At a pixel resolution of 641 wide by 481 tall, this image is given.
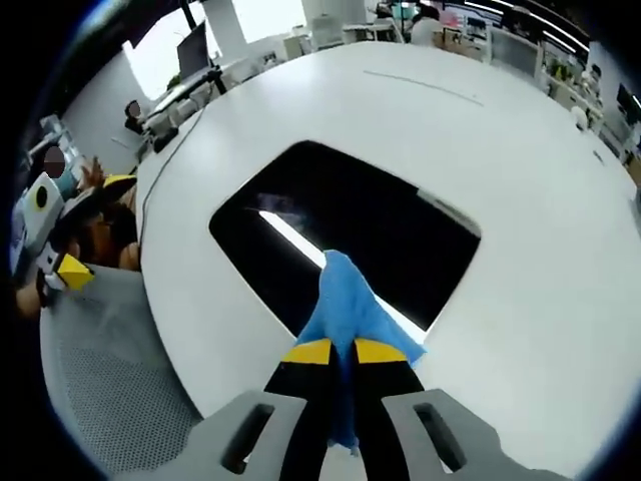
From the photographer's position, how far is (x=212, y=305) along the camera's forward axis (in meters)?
0.161

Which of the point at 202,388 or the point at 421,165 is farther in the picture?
the point at 421,165

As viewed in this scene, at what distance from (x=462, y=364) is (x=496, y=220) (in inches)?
4.99

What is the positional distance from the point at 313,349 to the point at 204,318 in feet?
0.410

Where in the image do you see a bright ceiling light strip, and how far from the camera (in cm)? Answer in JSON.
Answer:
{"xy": [291, 235], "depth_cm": 17.3}

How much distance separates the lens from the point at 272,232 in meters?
0.178

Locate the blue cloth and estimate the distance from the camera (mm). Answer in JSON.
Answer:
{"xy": [347, 307], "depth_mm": 115}

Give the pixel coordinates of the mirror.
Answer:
[341,215]

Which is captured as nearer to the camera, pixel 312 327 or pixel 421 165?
pixel 312 327

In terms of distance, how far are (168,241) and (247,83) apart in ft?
2.061

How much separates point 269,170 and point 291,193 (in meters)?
0.053

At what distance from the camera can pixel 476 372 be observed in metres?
0.102

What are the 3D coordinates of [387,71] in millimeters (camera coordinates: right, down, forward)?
(124, -406, 360)

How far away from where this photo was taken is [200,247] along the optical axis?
0.639ft

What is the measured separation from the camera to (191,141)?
35.6 cm

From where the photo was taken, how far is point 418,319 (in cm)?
12.4

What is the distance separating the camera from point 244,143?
0.277m

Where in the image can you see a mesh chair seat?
[110, 401]

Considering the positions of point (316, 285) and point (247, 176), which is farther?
point (247, 176)

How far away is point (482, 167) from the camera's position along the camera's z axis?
0.181 m

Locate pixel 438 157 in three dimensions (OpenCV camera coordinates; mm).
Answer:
(113, -95, 195)
